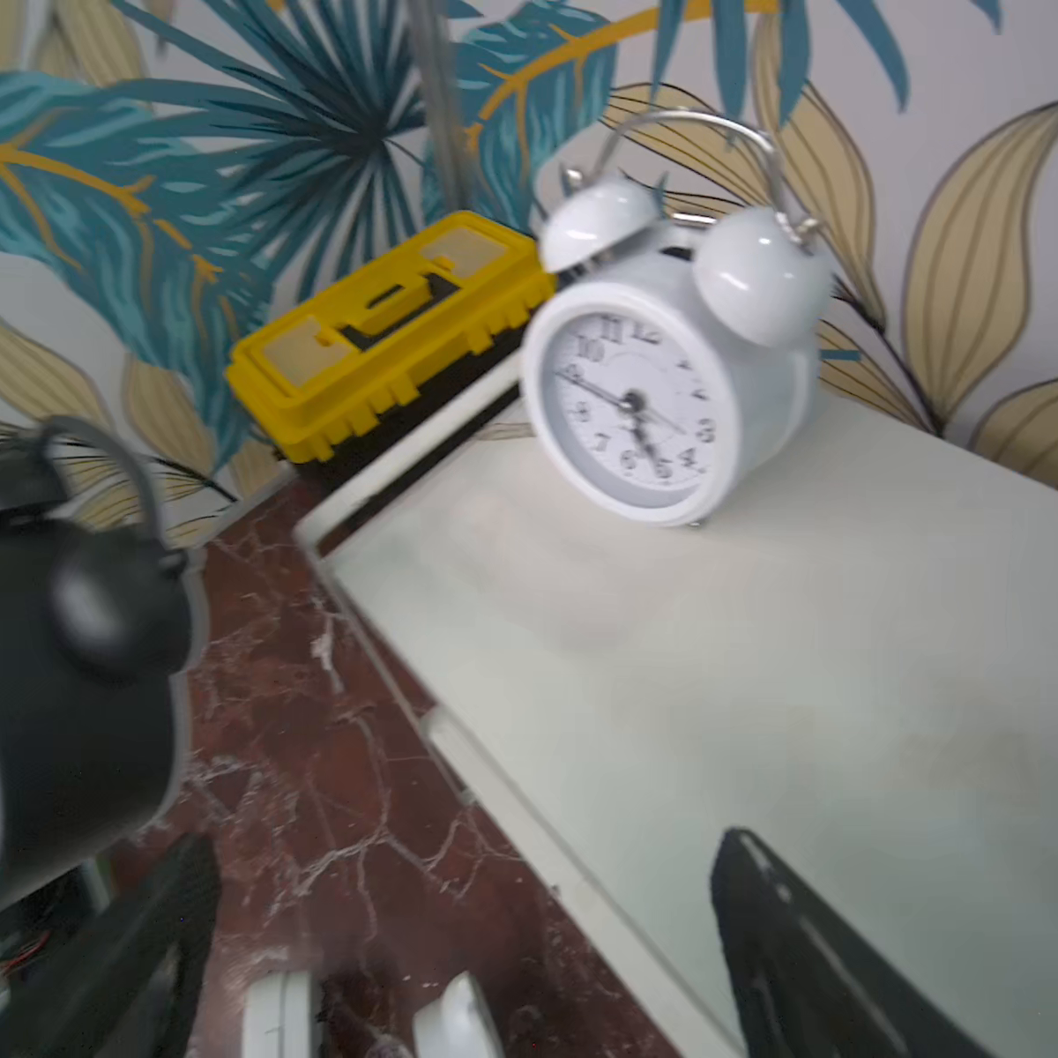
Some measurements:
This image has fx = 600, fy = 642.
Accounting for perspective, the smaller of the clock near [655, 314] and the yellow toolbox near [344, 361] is the clock.
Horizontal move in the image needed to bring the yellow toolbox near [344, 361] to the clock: right.
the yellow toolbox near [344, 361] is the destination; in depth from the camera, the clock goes farther
